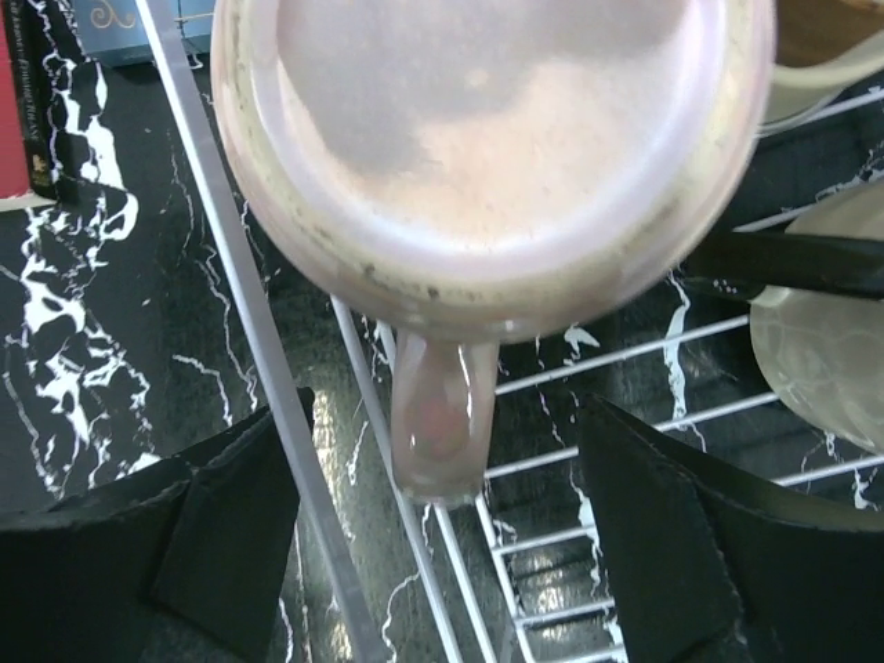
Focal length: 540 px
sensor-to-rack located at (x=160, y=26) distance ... 10.2 centimetres
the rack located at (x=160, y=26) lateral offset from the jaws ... left: 5.3 centimetres
